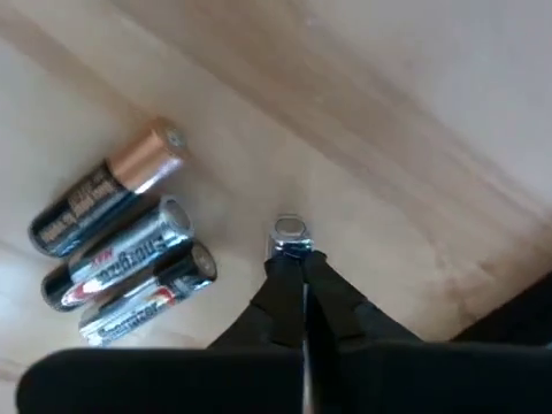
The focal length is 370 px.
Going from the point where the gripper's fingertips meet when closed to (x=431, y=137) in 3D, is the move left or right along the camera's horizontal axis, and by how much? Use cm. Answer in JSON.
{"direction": "right", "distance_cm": 3.7}

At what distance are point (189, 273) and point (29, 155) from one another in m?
0.05

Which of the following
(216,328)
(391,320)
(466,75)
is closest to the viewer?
(391,320)

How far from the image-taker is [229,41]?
0.273 ft

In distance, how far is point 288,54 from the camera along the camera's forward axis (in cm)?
8.6

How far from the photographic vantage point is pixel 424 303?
138 millimetres

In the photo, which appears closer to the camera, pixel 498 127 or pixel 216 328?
pixel 498 127

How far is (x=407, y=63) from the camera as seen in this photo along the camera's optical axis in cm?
9.1

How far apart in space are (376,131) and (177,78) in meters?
0.05

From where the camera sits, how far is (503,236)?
12.4cm

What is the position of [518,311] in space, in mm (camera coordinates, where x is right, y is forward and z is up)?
(90, 143, -39)

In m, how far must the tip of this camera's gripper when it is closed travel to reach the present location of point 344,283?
0.03

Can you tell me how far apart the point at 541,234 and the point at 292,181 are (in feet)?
0.28

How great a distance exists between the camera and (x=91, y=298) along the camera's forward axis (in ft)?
0.34

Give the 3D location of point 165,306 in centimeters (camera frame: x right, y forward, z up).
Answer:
(-3.3, 10.9, -3.0)

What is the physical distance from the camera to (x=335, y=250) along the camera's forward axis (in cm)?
12.0

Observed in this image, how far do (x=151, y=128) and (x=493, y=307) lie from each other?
5.39 inches

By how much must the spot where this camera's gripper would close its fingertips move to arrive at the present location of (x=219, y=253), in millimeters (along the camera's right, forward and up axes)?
(-22, 6, 5)

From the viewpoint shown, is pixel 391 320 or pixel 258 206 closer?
pixel 391 320

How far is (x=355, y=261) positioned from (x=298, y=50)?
0.225 ft

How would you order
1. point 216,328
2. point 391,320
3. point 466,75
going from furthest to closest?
point 216,328, point 466,75, point 391,320

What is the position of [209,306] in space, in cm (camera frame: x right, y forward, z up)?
(-2.3, 12.7, -3.4)

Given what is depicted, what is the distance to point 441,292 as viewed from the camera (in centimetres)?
13.6

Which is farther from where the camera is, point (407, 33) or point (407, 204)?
point (407, 204)

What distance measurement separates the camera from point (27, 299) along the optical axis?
4.60 inches

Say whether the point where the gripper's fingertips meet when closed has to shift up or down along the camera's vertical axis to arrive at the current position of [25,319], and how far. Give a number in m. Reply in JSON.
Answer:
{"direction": "down", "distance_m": 0.019}
